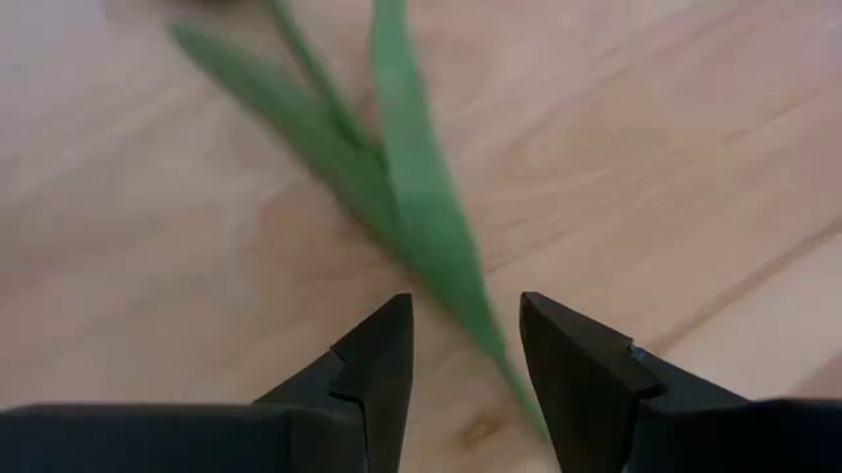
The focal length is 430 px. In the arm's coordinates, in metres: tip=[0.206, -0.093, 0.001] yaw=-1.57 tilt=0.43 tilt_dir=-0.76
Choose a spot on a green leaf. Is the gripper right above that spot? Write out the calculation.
Green leaf: at (445, 264)
Going straight down, the gripper lands at: (447, 306)
Gap right in the image ≈ -0.002 m
Gap up in the image ≈ 0.012 m
Image right, in the arm's axes = (cos(yaw), sin(yaw)) = (cos(-1.57), sin(-1.57)) = (0.001, -1.000)
Image up, in the arm's axes = (-sin(yaw), cos(yaw)) = (1.000, 0.001)
Move = gap right · image right + gap up · image up = -0.002 · (0.001, -1.000) + 0.012 · (1.000, 0.001) = (0.012, 0.002) m
Target = tip + move = (0.206, -0.093) + (0.012, 0.002) = (0.218, -0.091) m
Distance to move = √(0.012² + 0.002²) = 0.012 m
Lined up (within 0.02 m)? 0.012 < 0.02, so yes
